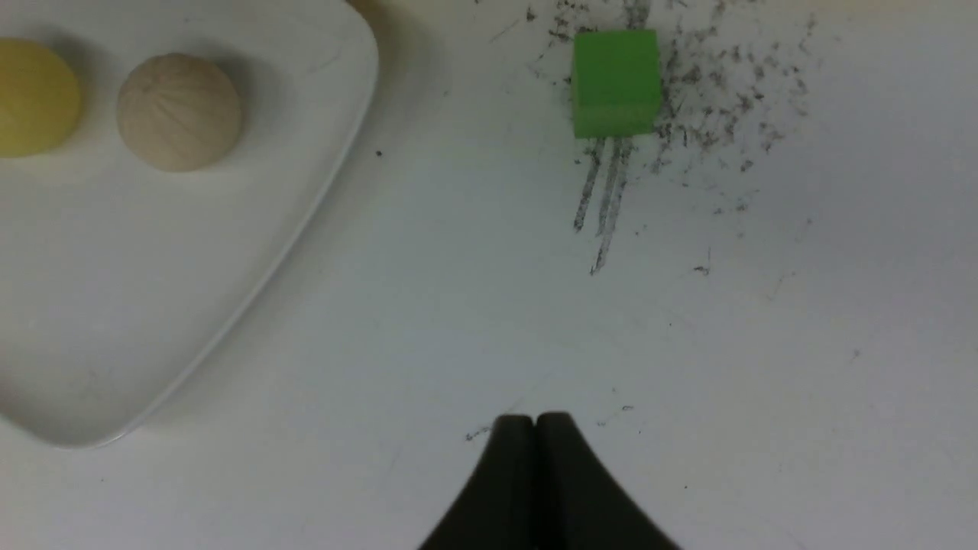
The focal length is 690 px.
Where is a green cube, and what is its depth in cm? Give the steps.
Pixel: (616, 88)
Edges: (614, 31), (618, 136)
Apparent span = √((618 - 614)² + (136 - 31)²) = 105 px
True span ≈ 4.6 cm
Distance from the camera = focal length · true span / apparent span = 690 · 4.6 / 105 = 30.2 cm
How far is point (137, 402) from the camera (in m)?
0.305
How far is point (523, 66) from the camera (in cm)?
34.7
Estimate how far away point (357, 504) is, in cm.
30.7
